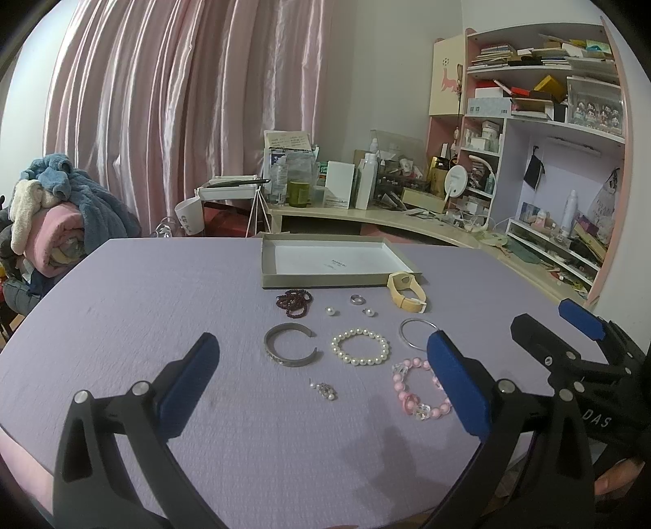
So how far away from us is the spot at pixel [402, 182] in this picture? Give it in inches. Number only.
47.3
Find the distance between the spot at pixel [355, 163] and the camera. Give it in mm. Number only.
1241
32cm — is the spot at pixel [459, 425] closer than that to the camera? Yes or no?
yes
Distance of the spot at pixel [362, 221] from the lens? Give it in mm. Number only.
993
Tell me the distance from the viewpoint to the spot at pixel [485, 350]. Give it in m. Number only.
0.300
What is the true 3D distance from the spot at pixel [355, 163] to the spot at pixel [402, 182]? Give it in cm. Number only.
26.8
